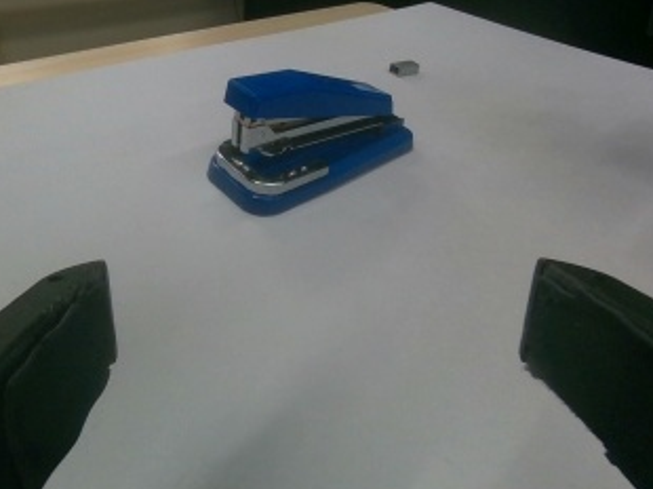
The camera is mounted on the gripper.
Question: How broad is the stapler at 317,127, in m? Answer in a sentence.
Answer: The stapler at 317,127 is roughly 0.069 metres across.

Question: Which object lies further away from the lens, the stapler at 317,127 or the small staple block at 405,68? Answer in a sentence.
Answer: Of the pair the stapler at 317,127 and the small staple block at 405,68, the one farther out is the small staple block.

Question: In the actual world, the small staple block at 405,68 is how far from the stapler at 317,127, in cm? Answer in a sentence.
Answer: From the small staple block at 405,68 to the stapler at 317,127 it is 18.6 centimetres.

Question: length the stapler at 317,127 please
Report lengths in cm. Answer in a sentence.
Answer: Lengthwise, the stapler at 317,127 comes in at around 10.7 centimetres.

